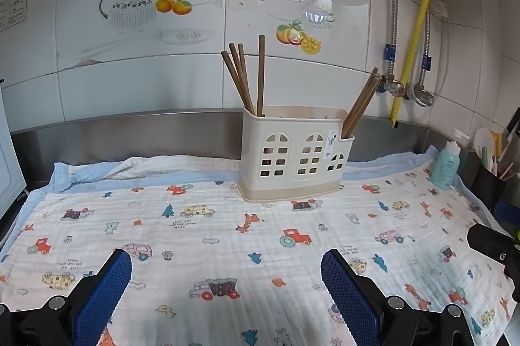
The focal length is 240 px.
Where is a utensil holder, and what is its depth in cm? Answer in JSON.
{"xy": [293, 154], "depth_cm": 35.1}
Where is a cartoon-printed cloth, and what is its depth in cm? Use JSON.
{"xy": [226, 332], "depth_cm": 20.2}
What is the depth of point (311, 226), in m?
0.338
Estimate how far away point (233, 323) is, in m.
0.212
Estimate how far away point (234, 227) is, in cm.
33.5
